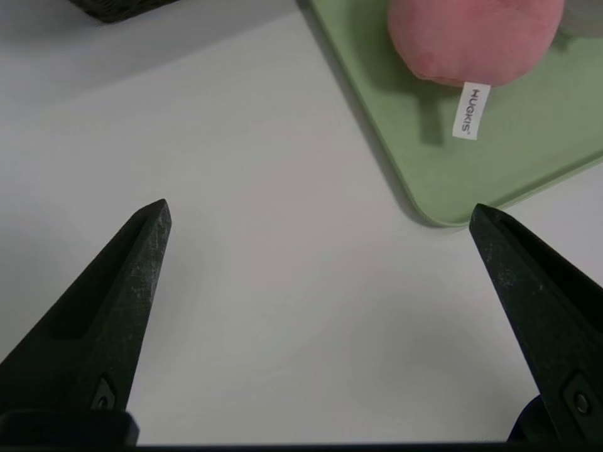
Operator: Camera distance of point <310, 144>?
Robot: 32.9 centimetres
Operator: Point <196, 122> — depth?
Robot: 32.3 centimetres
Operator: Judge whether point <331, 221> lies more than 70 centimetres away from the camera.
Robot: No
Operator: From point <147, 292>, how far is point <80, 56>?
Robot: 30.6 centimetres
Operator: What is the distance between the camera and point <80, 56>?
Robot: 32.3 centimetres
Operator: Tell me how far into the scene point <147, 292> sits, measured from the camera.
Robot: 10.0 centimetres
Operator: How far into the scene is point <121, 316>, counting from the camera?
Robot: 8.3 centimetres
